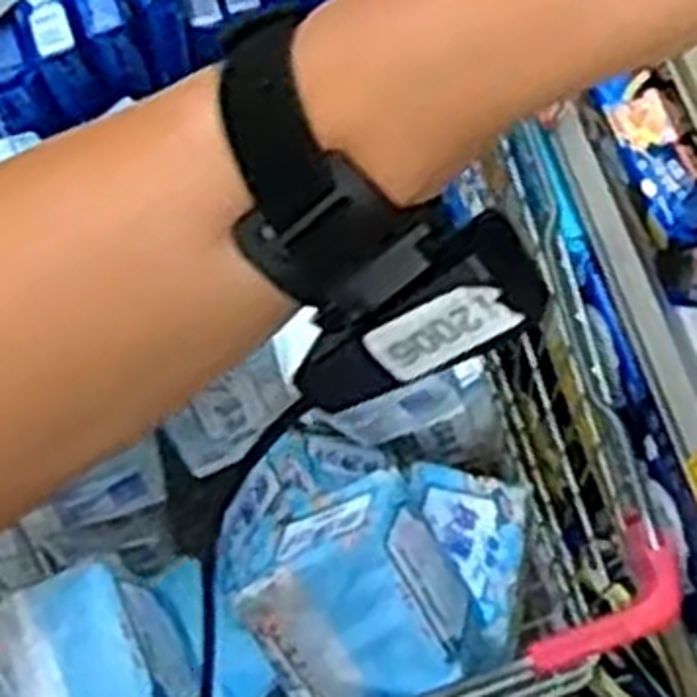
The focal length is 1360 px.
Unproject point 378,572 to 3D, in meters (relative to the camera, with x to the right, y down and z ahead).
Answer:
(0.017, 0.127, 0.794)

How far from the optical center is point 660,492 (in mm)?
982

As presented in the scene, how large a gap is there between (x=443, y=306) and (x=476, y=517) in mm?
574

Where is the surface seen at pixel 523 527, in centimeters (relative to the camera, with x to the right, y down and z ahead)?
(11.6, 11.7, 91.3)

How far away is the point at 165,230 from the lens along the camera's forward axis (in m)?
0.327

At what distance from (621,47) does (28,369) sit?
0.165 metres

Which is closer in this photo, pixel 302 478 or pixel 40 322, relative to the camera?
pixel 40 322

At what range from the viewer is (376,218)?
0.328 metres

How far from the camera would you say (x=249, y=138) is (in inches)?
12.62

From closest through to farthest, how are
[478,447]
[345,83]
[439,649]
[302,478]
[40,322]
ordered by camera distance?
[345,83] → [40,322] → [439,649] → [302,478] → [478,447]

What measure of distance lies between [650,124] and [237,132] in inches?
20.08

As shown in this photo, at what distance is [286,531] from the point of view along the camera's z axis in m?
0.849

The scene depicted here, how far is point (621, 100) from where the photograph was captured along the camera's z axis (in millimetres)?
784

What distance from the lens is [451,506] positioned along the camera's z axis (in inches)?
35.98

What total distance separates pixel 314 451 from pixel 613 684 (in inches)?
13.34

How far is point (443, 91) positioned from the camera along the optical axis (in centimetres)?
30.0

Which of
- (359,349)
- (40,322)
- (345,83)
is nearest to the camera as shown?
(345,83)

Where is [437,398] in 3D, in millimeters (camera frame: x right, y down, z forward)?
(59, 32, 910)

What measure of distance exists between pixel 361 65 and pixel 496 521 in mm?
639

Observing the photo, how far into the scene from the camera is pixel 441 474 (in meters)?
0.926

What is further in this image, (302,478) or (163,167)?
(302,478)

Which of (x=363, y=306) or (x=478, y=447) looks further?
(x=478, y=447)

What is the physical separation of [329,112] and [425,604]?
527mm
